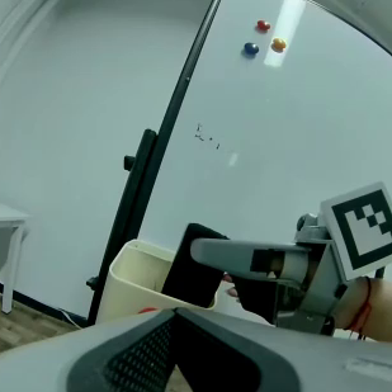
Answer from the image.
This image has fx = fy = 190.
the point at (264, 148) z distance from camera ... 308 millimetres
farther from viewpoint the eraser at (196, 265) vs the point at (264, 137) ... the point at (264, 137)
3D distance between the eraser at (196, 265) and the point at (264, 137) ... 235 millimetres
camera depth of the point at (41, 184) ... 1062 millimetres
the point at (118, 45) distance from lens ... 1222 millimetres
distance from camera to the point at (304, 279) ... 145 millimetres
